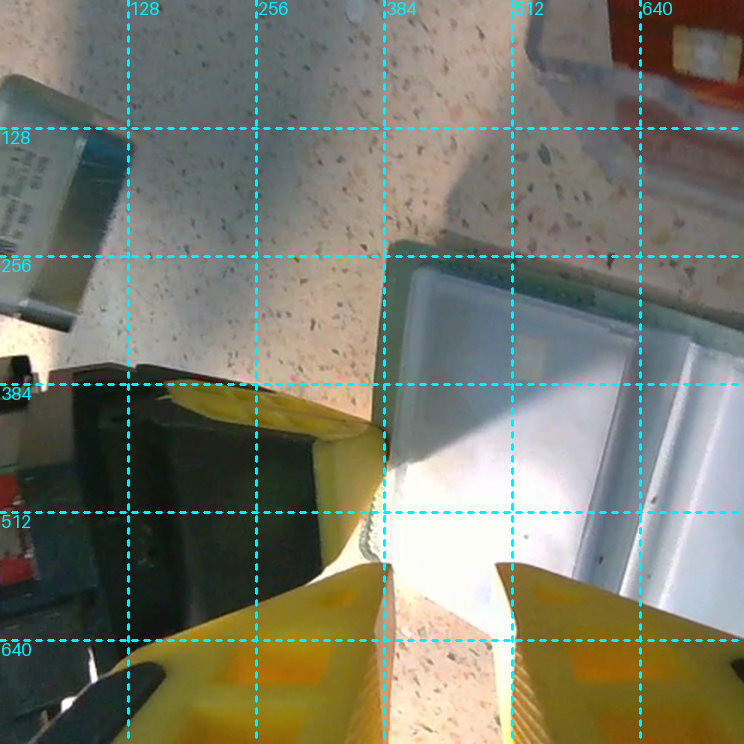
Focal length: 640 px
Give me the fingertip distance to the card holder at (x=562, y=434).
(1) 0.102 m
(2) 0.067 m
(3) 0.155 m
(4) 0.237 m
2

